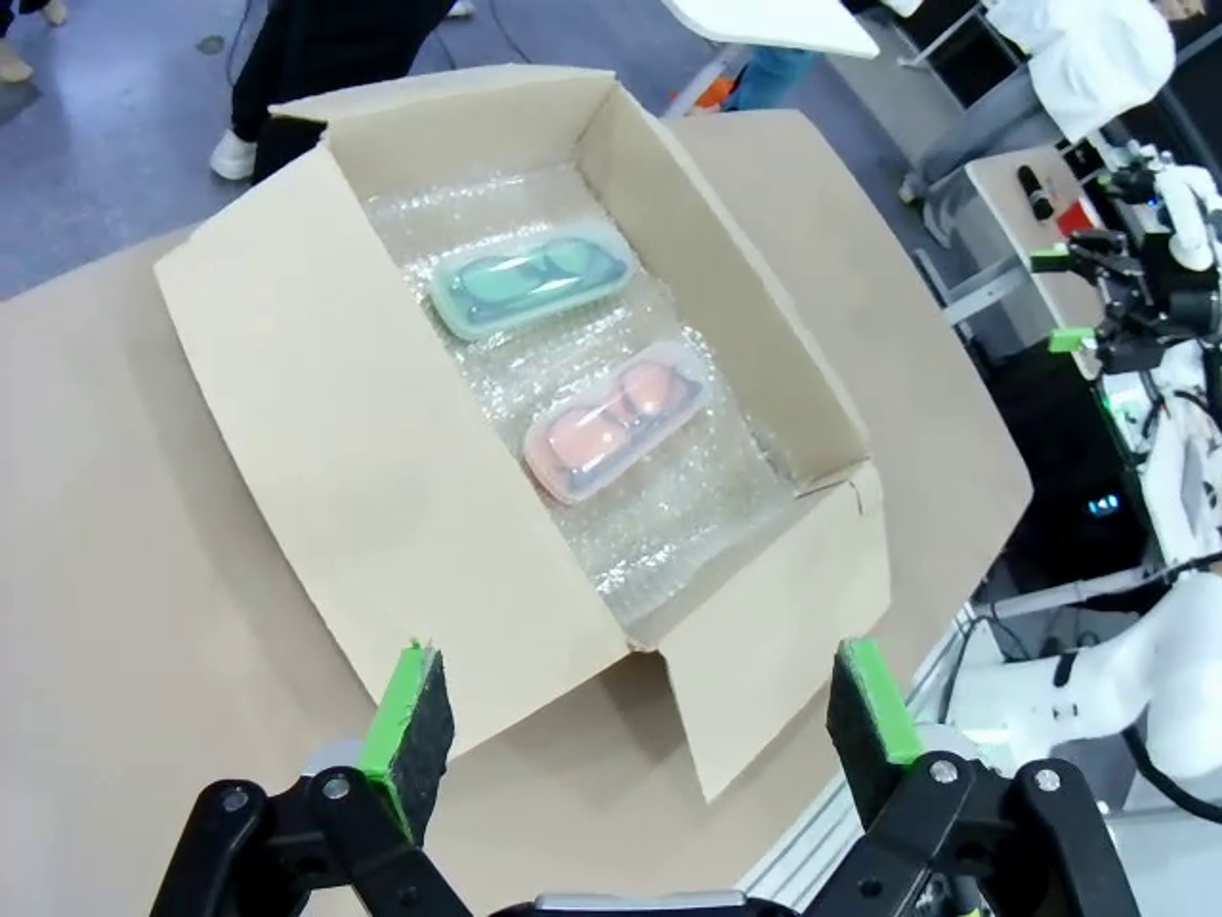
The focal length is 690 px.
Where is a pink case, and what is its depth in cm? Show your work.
Pixel: (587, 440)
Edges: (596, 384), (642, 454)
Apparent span = sqrt((642 - 596)^2 + (454 - 384)^2) = 84 px
Real span ≈ 6.0 cm
Distance from the camera = focal length * real span / apparent span = 690 * 6.0 / 84 = 49.3 cm
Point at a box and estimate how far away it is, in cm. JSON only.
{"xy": [388, 495], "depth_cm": 34.0}
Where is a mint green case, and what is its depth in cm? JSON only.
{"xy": [510, 285], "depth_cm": 46.6}
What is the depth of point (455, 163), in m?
0.475
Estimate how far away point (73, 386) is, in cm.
32.9
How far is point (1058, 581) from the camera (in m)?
2.008
